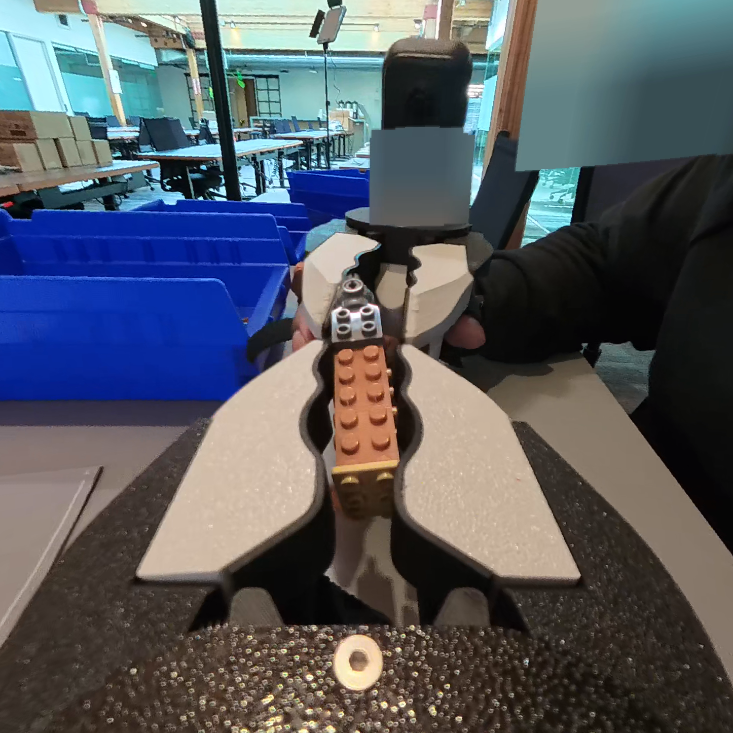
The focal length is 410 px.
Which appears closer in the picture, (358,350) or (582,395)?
(358,350)

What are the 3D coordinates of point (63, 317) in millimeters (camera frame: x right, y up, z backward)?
(-200, 32, -268)

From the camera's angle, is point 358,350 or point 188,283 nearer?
point 358,350

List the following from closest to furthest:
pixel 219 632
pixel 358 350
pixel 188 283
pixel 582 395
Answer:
pixel 219 632 < pixel 358 350 < pixel 188 283 < pixel 582 395

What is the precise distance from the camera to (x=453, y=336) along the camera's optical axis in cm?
23.1

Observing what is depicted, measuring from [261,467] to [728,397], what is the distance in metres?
0.29

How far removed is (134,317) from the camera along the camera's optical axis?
0.886ft

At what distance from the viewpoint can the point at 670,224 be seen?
335mm

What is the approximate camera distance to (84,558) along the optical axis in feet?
0.20

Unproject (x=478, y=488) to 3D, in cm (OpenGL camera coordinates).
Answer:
(2.1, -2.3, -7.6)

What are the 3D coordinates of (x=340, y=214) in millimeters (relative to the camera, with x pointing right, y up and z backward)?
(-55, 301, -824)

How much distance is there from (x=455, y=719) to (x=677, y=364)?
1.067ft

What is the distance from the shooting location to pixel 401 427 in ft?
0.34

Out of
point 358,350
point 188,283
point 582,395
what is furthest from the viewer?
point 582,395

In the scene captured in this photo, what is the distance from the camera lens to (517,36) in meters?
1.36

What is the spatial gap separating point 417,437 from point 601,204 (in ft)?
3.00

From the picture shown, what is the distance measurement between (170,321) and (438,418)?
236 mm

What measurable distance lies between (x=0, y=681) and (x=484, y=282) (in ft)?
1.16

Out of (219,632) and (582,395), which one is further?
(582,395)

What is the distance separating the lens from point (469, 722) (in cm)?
4.3

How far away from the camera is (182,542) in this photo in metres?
0.07

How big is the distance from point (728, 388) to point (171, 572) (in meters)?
0.31

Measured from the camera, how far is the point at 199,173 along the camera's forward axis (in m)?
4.14
